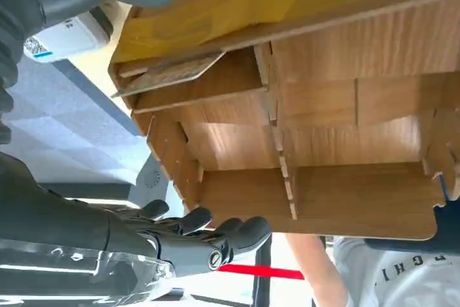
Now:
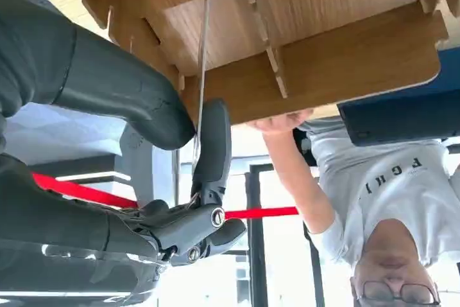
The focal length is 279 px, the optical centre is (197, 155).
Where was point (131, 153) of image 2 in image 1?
[145, 190]
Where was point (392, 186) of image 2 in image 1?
[411, 278]
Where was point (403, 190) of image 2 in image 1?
[422, 284]
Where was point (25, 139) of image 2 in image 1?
[48, 158]
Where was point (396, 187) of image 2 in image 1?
[415, 280]
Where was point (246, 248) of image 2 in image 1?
[250, 302]
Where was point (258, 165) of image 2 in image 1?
hidden
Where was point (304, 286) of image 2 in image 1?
out of view
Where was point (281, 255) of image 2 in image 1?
out of view
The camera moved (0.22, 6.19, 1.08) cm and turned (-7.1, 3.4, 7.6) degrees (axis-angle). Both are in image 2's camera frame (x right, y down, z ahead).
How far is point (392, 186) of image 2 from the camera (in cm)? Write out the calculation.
Match in image 1: (411, 278)
Lens distortion: small
With the camera's turn undone = (411, 278) rotated by (7.1, -3.4, -7.6) degrees = (389, 209)
Shift in y = 209 - 186 = 23 px
Pixels from centre = 209 - 155 = 54 px
Depth = (focal length * move down - pixels from centre * move ahead) / shift = (279 * 6.19 - 54 * 1.08) / 23 = (1727.01 - 58.32) / 23 = 1668.69 / 23 = 72.6 cm
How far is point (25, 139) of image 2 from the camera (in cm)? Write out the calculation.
Match in image 1: (48, 158)
Lens distortion: small
With the camera's turn undone = (48, 158) rotated by (7.1, -3.4, -7.6) degrees = (25, 145)
Shift in y = 145 - 139 = 6 px, too small to triangulate
Depth ≈ 274.7 cm
